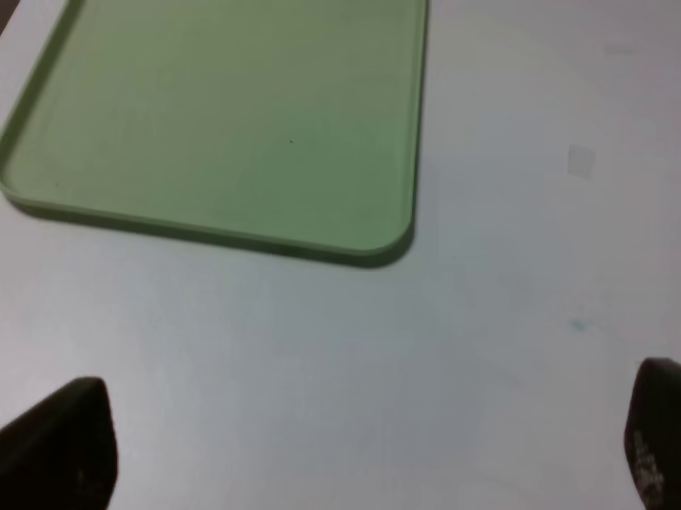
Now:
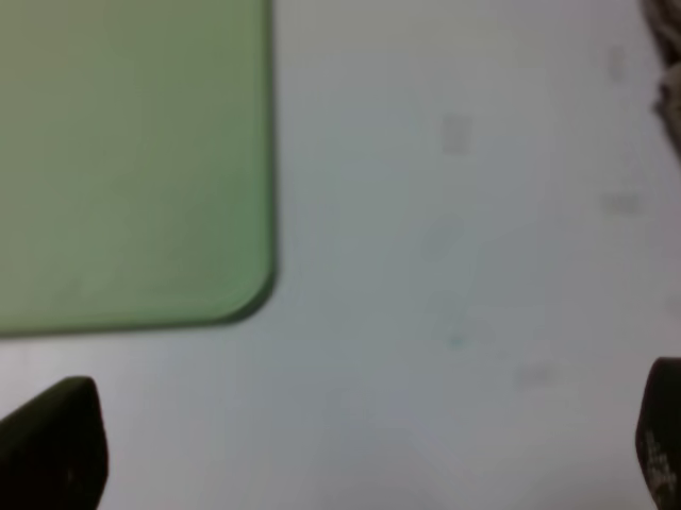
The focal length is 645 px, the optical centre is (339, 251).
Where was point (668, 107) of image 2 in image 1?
out of view
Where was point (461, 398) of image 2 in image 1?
[583, 374]
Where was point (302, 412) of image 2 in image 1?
[426, 350]
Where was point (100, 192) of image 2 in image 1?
[279, 147]
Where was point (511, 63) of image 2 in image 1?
[642, 115]
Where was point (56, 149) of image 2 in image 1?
[252, 112]
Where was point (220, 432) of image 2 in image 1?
[348, 349]
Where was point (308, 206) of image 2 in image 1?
[450, 188]
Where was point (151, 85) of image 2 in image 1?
[333, 82]
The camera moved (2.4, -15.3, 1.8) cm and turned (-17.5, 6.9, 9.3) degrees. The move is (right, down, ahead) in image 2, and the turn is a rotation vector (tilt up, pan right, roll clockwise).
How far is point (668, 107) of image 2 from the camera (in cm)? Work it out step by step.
Same point in image 1: out of view, so can't triangulate
Depth ≈ 44.0 cm
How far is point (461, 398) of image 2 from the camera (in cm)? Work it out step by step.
Same point in image 1: (583, 374)
Lens distortion: small
Without the rotation = (583, 374) rotated by (17.5, -6.9, -9.3) degrees = (497, 142)
Disparity in y = 142 - 398 = -256 px
Pixels from centre = 142 - 251 = -109 px
Depth = (focal length · move down - pixels from centre · move ahead) / disparity = (645 · (-15.3) - (-109) · 1.8) / (-256) = (-9868.5 - (-196.2)) / (-256) = -9672.3 / (-256) = 37.8 cm
